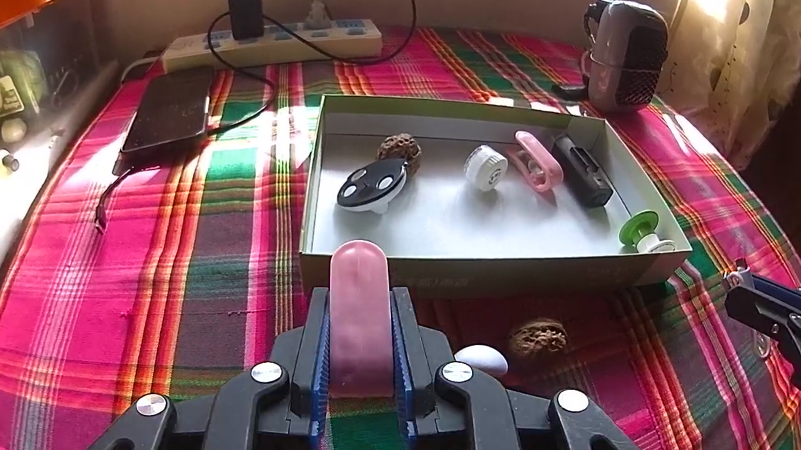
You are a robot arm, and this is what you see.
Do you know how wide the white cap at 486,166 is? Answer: Measured across, the white cap at 486,166 comes to 0.026 m.
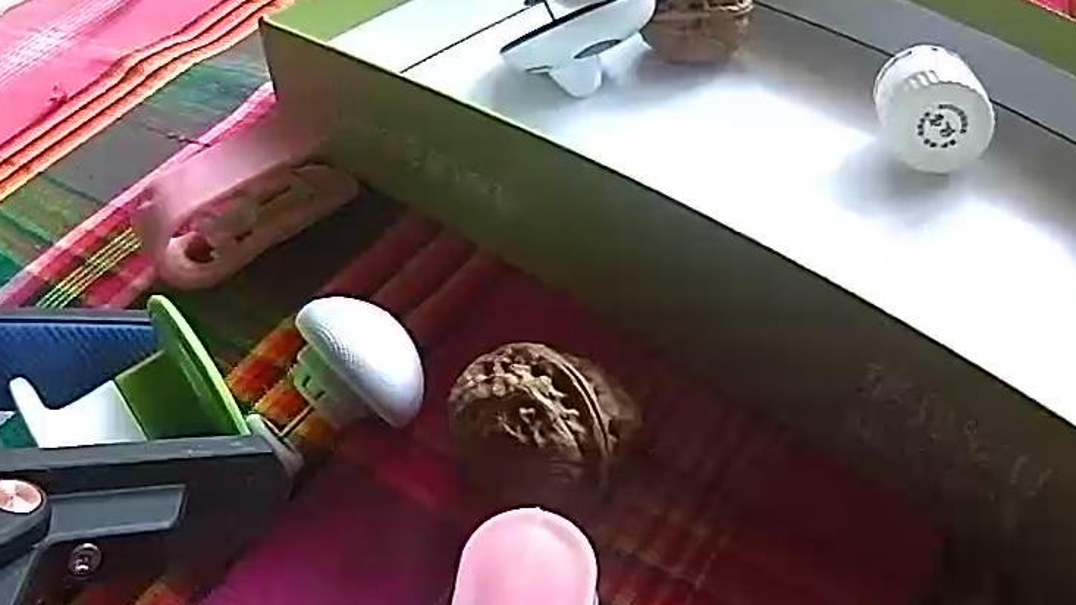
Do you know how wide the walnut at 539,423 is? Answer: Measured across, the walnut at 539,423 comes to 0.027 m.
